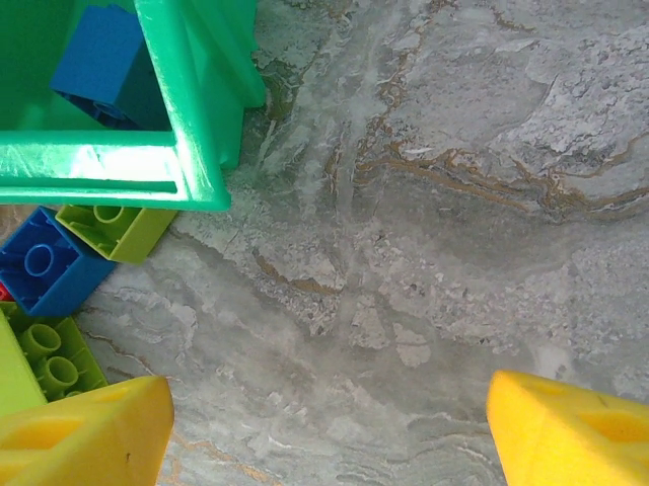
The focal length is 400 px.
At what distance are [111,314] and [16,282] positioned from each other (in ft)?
0.119

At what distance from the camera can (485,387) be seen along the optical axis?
0.450ft

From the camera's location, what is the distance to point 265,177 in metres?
0.168

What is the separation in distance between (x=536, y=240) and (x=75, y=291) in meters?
0.180

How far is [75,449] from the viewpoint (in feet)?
0.200

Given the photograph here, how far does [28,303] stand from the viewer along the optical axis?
151mm

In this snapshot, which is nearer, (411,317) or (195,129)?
(195,129)

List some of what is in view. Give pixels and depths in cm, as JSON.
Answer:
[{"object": "table", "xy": [456, 203], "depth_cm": 15.1}]

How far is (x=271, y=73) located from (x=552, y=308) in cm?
14.9

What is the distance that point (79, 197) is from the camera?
0.144 metres

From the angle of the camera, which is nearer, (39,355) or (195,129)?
(195,129)

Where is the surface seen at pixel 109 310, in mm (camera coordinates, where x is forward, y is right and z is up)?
(170, -94, -29)

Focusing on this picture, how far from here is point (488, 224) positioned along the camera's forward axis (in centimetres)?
14.7

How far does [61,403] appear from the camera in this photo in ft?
0.250

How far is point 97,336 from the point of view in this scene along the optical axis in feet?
0.552

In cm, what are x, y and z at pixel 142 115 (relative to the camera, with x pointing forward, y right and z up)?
(16.1, -7.5, 5.2)

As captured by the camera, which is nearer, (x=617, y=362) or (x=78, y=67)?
(x=617, y=362)

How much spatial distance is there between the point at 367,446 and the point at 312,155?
0.374 ft
